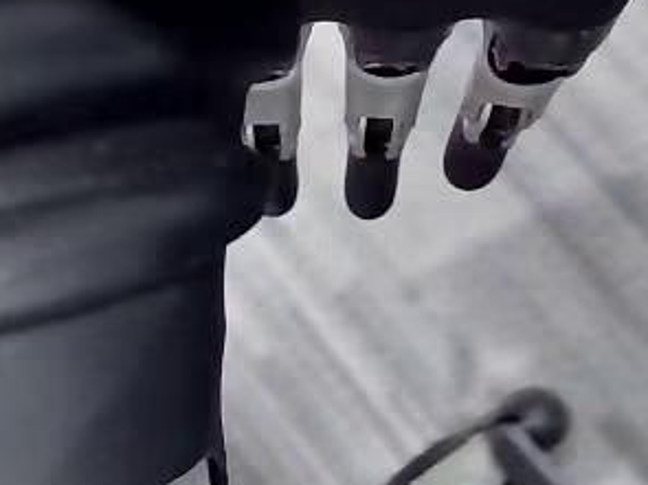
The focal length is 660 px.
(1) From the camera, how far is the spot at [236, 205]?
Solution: The spot at [236, 205] sits about 5.8 cm away.
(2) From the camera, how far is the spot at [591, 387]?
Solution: The spot at [591, 387] sits about 54.8 cm away.
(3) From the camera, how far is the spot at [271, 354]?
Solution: The spot at [271, 354] sits about 58.0 cm away.
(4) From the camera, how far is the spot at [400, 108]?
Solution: The spot at [400, 108] sits about 17.4 cm away.
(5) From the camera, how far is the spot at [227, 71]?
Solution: The spot at [227, 71] sits about 5.6 cm away.
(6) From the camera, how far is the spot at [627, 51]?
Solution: The spot at [627, 51] sits about 61.3 cm away.
